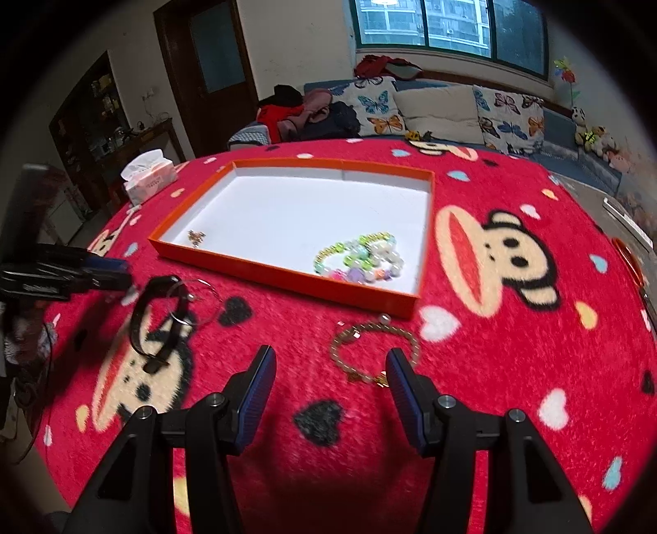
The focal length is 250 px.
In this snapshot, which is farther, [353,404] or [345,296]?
[345,296]

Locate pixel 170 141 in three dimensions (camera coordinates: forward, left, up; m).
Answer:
(1.933, 1.660, 1.486)

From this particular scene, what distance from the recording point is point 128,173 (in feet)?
1.276

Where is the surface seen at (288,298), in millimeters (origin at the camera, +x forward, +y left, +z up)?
(206, 34, -11)

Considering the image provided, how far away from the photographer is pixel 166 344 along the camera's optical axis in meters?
0.173

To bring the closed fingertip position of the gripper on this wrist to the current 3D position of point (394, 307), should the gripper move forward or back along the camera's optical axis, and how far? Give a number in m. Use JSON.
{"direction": "forward", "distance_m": 0.044}

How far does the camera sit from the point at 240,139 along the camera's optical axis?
1141 mm

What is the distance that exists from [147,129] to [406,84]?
89.63 inches

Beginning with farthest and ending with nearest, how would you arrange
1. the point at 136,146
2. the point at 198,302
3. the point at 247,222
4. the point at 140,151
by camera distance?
1. the point at 140,151
2. the point at 136,146
3. the point at 247,222
4. the point at 198,302

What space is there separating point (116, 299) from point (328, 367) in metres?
0.274

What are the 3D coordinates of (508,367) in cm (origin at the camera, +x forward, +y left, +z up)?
(13.8, -12.6, -5.8)

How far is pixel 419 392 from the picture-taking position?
82 mm

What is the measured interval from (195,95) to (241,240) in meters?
2.597

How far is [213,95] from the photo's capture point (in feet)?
5.705

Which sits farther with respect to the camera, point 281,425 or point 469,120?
point 469,120

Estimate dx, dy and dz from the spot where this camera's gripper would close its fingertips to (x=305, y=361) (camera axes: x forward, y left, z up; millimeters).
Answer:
(39, 17, -17)

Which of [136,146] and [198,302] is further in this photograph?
[136,146]

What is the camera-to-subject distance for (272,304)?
20.4 cm

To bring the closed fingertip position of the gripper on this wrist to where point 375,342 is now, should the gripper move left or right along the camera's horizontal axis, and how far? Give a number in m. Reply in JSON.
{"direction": "right", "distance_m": 0.031}

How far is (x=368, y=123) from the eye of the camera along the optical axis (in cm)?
132.7

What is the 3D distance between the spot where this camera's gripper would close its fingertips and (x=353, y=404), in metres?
0.043

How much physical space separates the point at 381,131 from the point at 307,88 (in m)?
0.679

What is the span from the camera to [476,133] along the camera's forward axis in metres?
1.240

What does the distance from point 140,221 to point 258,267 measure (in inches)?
13.76

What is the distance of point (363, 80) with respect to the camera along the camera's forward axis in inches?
50.31

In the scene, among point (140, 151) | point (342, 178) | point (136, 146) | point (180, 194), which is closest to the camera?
point (342, 178)

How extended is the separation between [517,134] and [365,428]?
76.55 inches
